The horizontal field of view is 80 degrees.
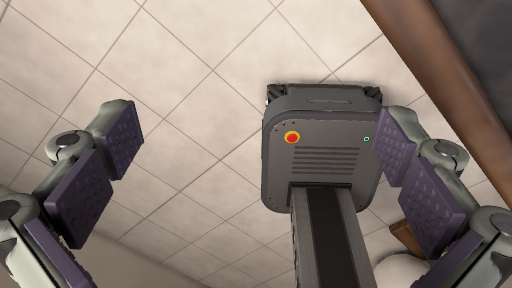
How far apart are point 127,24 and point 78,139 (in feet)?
3.42

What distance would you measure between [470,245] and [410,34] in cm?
18.9

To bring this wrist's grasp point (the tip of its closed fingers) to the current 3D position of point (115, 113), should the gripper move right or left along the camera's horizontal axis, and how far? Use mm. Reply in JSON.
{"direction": "left", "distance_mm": 57}

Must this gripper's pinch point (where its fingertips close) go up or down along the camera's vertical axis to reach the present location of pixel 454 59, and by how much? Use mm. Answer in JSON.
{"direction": "up", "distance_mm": 55}

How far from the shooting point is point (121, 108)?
4.96 inches

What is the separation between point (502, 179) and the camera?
12.13 inches

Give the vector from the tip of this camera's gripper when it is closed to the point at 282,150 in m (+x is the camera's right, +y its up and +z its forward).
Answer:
(0.085, -0.031, 0.857)

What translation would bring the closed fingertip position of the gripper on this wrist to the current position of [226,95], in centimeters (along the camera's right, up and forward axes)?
(-11.2, 17.3, 101.9)

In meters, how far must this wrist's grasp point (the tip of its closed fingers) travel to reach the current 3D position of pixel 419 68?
0.17

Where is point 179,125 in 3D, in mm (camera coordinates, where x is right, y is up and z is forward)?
(-311, 75, 1251)

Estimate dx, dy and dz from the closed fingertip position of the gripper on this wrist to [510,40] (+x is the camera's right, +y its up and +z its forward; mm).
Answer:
(196, 70, 97)

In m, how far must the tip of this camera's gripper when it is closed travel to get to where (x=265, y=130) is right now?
0.82

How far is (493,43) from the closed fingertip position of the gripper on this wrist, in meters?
0.22

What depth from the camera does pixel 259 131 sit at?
1258 millimetres

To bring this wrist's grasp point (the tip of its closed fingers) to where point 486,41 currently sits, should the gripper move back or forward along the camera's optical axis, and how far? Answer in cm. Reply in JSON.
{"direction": "forward", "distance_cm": 9.8}

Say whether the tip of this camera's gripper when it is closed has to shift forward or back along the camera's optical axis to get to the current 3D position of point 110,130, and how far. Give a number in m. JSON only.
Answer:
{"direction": "back", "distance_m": 0.025}

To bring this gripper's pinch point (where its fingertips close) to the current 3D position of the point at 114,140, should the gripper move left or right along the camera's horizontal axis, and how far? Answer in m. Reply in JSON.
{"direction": "left", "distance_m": 0.055}

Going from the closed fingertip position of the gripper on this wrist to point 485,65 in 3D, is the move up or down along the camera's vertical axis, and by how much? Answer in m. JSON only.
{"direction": "up", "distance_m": 0.054}

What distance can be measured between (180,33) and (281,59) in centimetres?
35.0

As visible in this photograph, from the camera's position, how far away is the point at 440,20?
22.2 cm
